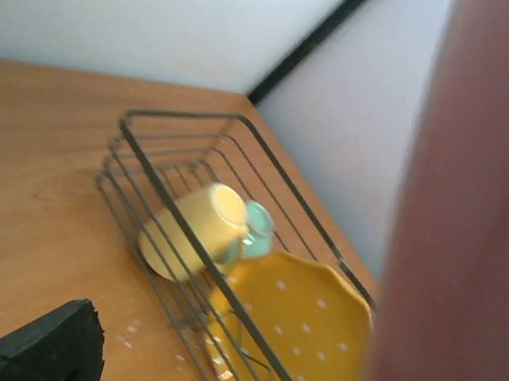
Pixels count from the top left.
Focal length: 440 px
Which direction, right or left, takes the gripper farther from the yellow mug @ (x=213, y=210)?
Answer: right
In this photo, would you say the yellow mug @ (x=213, y=210) is down or up from the speckled plate @ (x=309, y=316)?
Answer: up
is the yellow mug @ (x=213, y=210) left or right of the speckled plate @ (x=309, y=316) in this picture?
Answer: left
